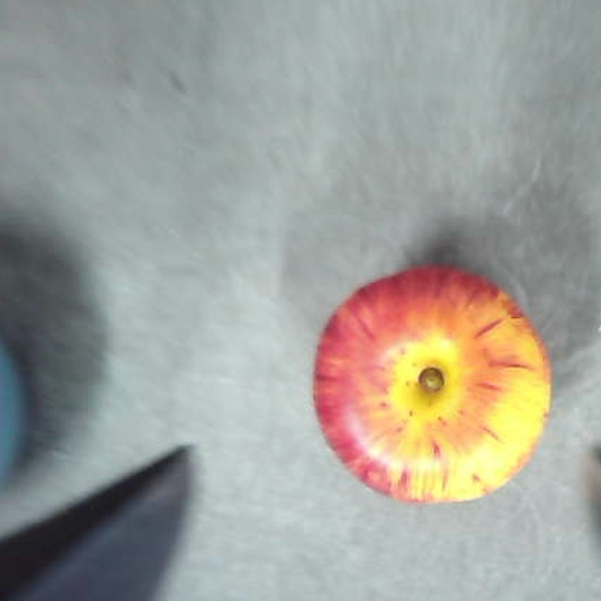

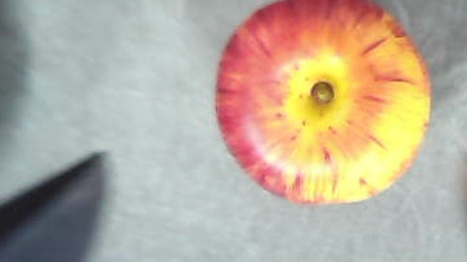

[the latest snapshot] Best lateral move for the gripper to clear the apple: left.
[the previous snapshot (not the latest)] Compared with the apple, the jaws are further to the left in the image.
